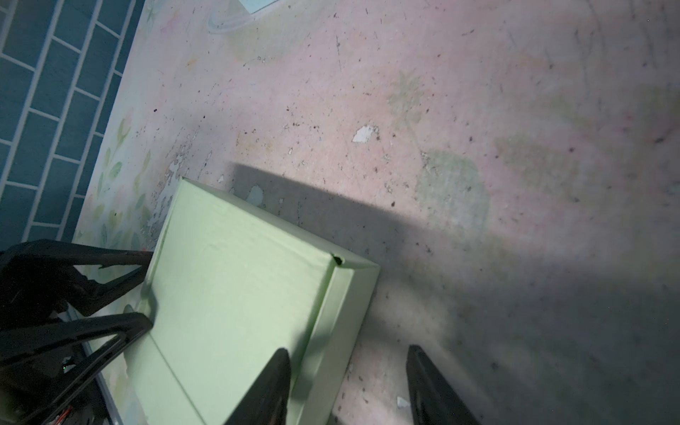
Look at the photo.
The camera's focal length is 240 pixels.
1. Compute the displacement from the fingertips to the green paper box seen at (x=239, y=286) in the end-effector frame.
[A] right 5.2 cm; up 0.5 cm; forward 3.4 cm [B] left 5.2 cm; up 0.5 cm; forward 3.4 cm
B
